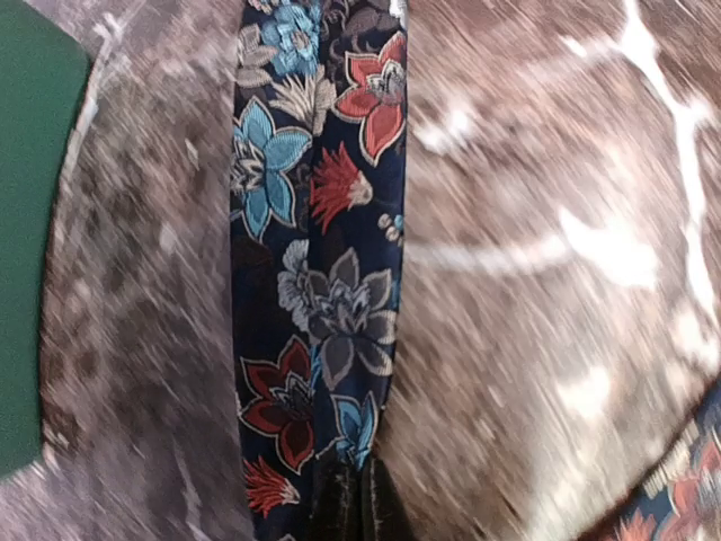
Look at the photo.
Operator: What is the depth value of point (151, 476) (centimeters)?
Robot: 12 cm
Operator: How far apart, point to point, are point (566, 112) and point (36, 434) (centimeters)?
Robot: 24 cm
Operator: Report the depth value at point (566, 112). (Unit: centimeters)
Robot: 9 cm
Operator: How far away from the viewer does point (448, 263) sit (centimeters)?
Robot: 9 cm
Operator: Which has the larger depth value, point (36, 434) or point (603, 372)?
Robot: Point (36, 434)
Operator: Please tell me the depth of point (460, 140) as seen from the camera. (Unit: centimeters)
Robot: 10 cm
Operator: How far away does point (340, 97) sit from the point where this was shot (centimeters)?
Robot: 10 cm
